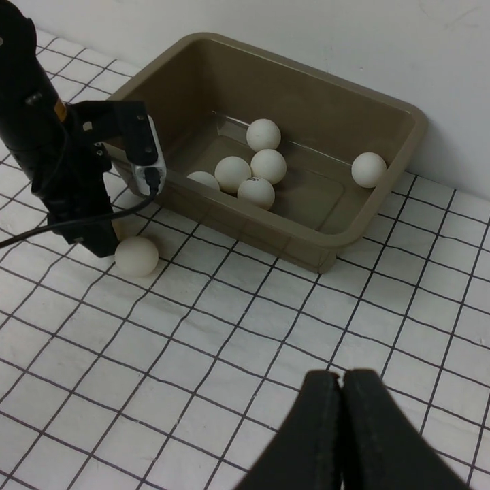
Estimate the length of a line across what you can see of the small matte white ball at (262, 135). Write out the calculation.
Real size: about 3.9 cm
Opposite edges: (246, 135), (280, 135)
Size in the image = 280 - 246 = 34 px
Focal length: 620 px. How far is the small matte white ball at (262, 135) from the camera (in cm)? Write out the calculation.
Depth = focal length * real size / size in the image = 620 * 3.9 / 34 = 71.1 cm
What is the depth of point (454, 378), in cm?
56.7
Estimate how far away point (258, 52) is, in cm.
70.0
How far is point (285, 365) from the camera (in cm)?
56.2
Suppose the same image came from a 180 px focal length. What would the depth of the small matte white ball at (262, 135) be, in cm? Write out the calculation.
Depth = focal length * real size / size in the image = 180 * 3.9 / 34 = 20.6 cm
